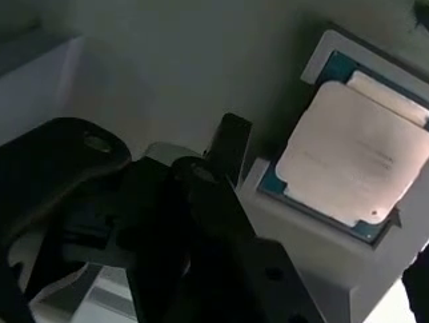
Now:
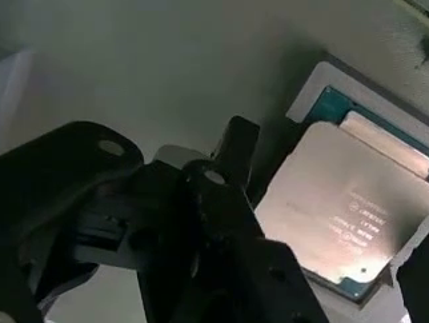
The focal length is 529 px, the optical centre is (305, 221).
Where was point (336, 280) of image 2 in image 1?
[350, 224]
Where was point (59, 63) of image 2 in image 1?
[106, 47]
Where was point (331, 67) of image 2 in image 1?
[336, 34]
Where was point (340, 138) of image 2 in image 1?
[347, 95]
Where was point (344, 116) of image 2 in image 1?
[350, 76]
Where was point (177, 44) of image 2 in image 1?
[205, 24]
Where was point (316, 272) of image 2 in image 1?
[332, 217]
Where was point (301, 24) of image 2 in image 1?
[309, 0]
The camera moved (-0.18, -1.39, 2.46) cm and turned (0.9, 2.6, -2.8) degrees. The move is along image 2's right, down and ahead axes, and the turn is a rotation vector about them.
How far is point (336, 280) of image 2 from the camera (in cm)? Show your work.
In image 1: (350, 224)
Lens distortion: small
Without the rotation = (350, 224) rotated by (-0.9, -2.6, 2.8) degrees = (326, 234)
Disparity in y = 234 - 280 = -46 px
Pixels from centre = 234 - 221 = 13 px
Depth = (focal length * move down - pixels from centre * move ahead) / disparity = (529 * (-1.39) - 13 * 2.46) / (-46) = (-735.31 - 31.98) / (-46) = -767.29 / (-46) = 16.7 cm
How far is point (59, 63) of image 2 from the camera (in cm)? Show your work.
In image 1: (106, 47)
Lens distortion: small
Without the rotation = (106, 47) rotated by (-0.9, -2.6, 2.8) degrees = (88, 43)
Disparity in x = 88 - 59 = 29 px
Pixels from centre = 88 - 305 = -217 px
Depth = (focal length * move right - pixels from centre * move ahead) / disparity = (529 * (-0.18) - (-217) * 2.46) / 29 = (-95.22 - (-533.82)) / 29 = 438.6 / 29 = 15.1 cm
